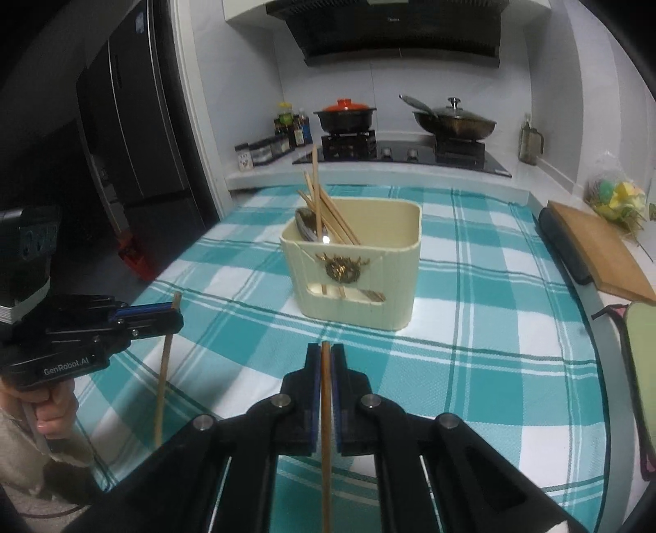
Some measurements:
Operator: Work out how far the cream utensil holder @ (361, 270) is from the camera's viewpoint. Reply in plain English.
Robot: The camera is 10.4 inches from the cream utensil holder @ (361, 270).
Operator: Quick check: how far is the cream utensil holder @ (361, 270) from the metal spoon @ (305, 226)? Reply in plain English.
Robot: They're about 4.2 inches apart.
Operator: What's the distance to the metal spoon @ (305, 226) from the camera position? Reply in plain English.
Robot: The metal spoon @ (305, 226) sits about 12.8 inches away.
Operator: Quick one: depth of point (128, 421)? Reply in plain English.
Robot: I'd say 9.2 inches.
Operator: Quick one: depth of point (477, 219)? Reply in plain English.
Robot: Maybe 19.5 inches.
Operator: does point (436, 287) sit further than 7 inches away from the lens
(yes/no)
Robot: yes
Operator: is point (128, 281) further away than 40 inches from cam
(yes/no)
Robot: yes
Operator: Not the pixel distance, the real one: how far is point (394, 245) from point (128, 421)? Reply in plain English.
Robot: Close to 18.7 inches.
